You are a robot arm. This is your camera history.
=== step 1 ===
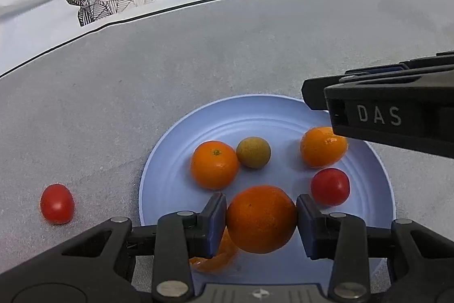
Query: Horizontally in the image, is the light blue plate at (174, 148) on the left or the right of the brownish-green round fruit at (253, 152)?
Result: left
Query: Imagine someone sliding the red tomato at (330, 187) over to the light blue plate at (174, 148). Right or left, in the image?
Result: left
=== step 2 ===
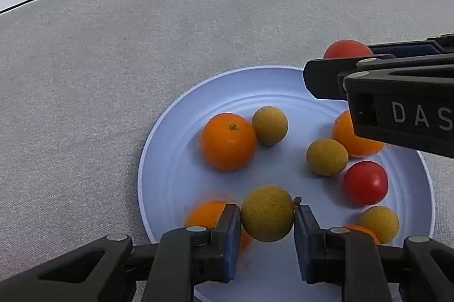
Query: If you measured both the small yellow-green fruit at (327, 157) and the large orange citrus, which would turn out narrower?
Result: the small yellow-green fruit
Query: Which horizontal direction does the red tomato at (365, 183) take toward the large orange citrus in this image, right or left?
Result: left
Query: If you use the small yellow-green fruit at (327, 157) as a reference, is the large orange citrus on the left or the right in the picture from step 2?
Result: left
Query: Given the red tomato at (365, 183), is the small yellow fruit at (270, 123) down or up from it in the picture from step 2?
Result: up
